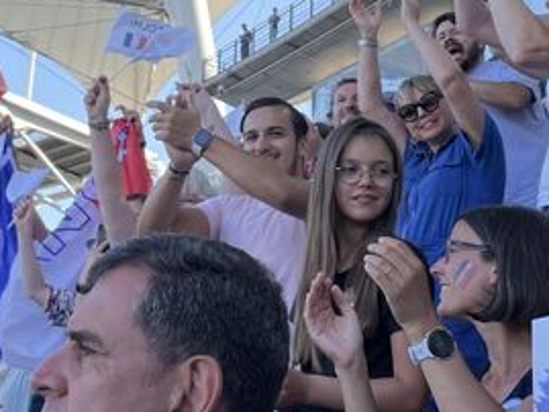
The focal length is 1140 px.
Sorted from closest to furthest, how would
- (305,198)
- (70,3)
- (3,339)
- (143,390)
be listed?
(143,390) < (305,198) < (3,339) < (70,3)

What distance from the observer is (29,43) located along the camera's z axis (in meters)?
28.0

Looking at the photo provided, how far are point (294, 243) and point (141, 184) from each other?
2.70 metres

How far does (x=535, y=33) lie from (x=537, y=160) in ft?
4.55

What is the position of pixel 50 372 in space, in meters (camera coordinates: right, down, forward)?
(-0.31, 0.23, 1.60)

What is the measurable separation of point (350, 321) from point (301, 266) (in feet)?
2.79

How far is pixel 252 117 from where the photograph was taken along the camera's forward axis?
13.8 ft

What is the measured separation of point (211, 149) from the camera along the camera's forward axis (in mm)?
3449

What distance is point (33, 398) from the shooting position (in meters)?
5.06

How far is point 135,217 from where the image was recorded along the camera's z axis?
4.17 meters

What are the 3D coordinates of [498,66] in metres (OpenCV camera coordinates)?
(0.86, -0.54, 4.37)

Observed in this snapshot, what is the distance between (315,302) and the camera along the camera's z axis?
2435mm

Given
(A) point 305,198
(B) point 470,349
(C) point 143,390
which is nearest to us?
(C) point 143,390

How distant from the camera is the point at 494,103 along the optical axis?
13.4ft

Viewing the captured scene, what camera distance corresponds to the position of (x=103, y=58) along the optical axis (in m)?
29.0

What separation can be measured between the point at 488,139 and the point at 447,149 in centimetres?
13

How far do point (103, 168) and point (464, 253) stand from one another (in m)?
2.00

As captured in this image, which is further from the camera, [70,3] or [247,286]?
[70,3]

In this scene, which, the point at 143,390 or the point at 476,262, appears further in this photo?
the point at 476,262

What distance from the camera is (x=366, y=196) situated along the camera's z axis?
116 inches

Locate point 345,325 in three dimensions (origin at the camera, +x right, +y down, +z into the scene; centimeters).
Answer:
(15, 25, 239)

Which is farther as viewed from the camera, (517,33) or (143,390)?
(517,33)

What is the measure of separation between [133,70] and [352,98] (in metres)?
24.2
